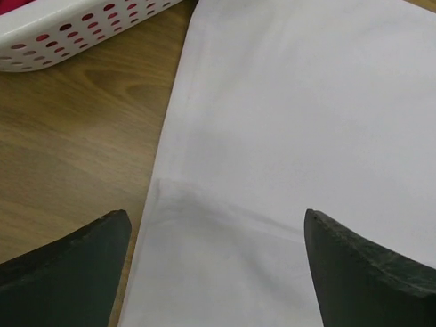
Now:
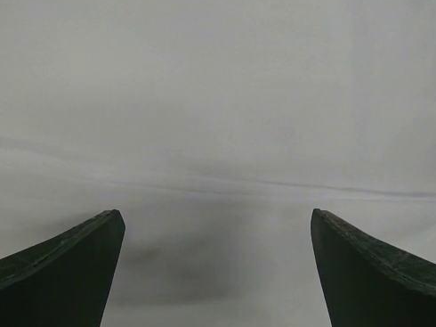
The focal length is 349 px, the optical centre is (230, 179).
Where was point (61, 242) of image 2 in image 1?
on the gripper
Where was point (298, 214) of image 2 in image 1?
out of view
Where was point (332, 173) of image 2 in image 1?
out of view
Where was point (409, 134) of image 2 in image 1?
out of view
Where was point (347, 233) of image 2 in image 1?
on the gripper
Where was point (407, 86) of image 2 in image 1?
out of view
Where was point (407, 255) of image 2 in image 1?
on the gripper
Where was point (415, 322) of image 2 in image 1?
on the gripper
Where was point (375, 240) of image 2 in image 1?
on the gripper
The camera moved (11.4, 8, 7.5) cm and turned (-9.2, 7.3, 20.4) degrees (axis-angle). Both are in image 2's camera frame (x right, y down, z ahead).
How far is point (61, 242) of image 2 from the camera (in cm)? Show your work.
Same point in image 1: it moves with the camera, so can't triangulate
Depth ~ 10.5 cm
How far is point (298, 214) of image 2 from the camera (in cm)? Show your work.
Same point in image 1: out of view, so can't triangulate
Depth ~ 20.0 cm
